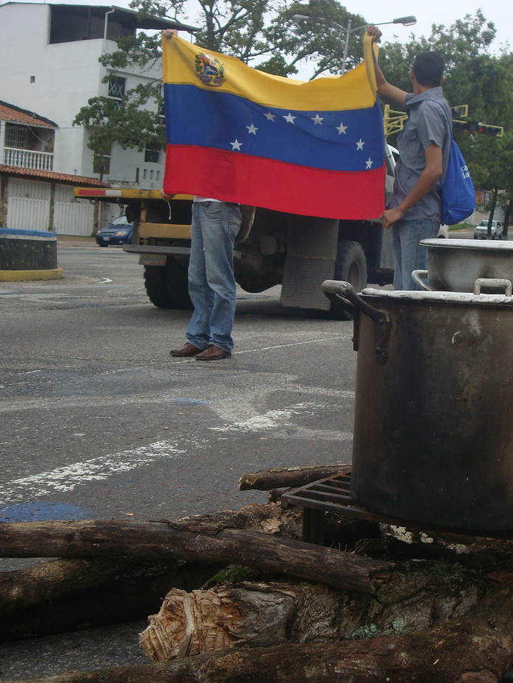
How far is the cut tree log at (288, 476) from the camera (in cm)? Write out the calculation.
Edges: (238, 482), (349, 472)
Actual span ≈ 34.6 cm
Apparent span = √((349 − 238)² + (482 − 472)²) = 111 px
Focal length ≈ 970 px
Depth = focal length × actual span / apparent span = 970 × 34.6 / 111 = 302.4 cm
